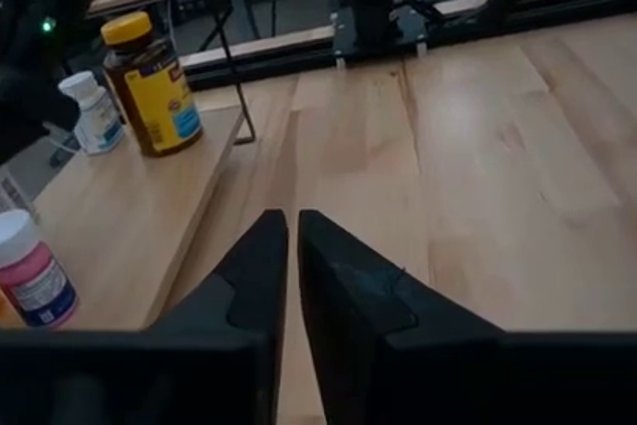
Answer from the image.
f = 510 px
### Is the orange medicine bottle near x=144, y=69's pixel column index in the image lower than the big white cap near x=5, y=240's?
no

### Photographed from the same distance, which would take up more pixels in the image, the big white cap near x=5, y=240 or the orange medicine bottle near x=144, y=69?
the orange medicine bottle

### Would a negative result for the width of the orange medicine bottle near x=144, y=69 minus the width of the big white cap near x=5, y=240 indicate a calculation mistake?
yes

### Should a rope on the big white cap near x=5, y=240 be pulled rightwards to centre it in the frame?
yes

### Which side should I shove the orange medicine bottle near x=144, y=69 from, left or right, so it slides out of the frame across the more distant side edge?
left

### If the camera had to dodge the white bottle near x=98, y=131, which way should it dodge, left or right?
right

